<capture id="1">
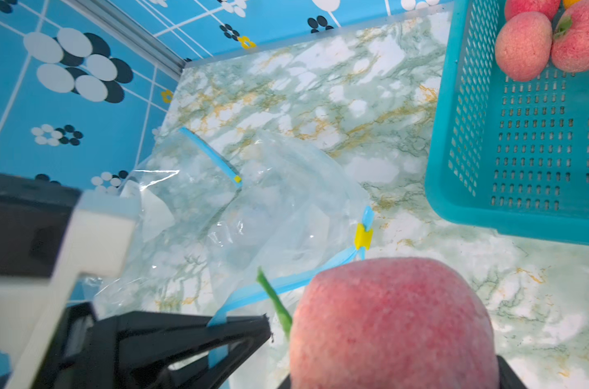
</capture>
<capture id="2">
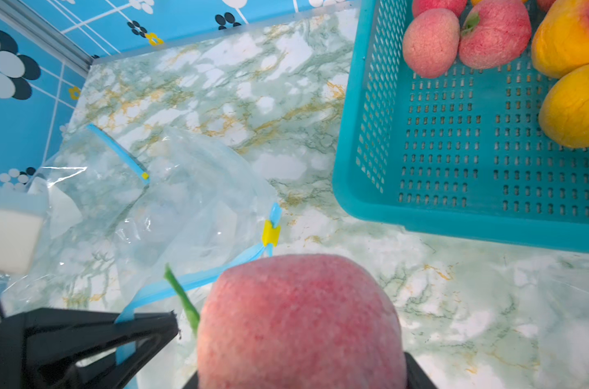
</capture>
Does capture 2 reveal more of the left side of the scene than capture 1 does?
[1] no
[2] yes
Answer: 1
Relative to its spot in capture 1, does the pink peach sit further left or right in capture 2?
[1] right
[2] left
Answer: 2
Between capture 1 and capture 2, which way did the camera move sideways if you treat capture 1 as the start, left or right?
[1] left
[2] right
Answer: 2
